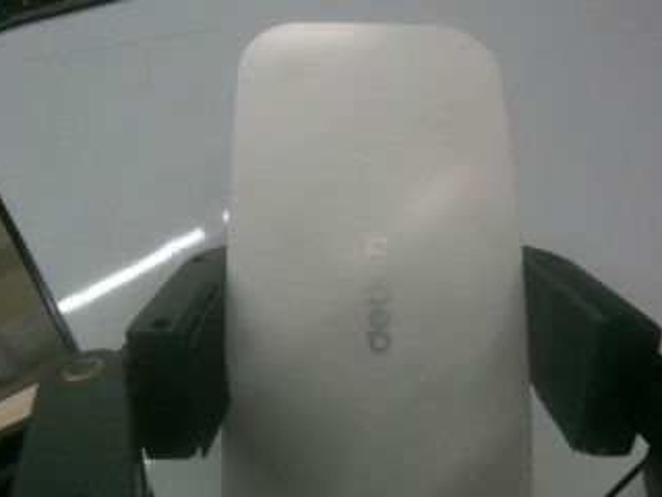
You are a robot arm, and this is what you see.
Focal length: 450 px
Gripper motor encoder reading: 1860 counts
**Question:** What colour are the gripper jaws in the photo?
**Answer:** Black or very dark grey

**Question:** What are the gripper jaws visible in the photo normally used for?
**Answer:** They are normally used for grasping and holding objects.

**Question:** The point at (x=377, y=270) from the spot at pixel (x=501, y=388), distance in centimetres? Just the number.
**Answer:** 3.3

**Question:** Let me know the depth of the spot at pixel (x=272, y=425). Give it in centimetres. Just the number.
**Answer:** 8.6

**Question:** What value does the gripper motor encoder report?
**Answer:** The gripper motor encoder reports 1860 counts.

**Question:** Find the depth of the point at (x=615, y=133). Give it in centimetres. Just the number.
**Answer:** 25.0

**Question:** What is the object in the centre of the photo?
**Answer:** It is a smooth, pale, flat item with rounded corners and "deli" branding, whose exact type is unclear.

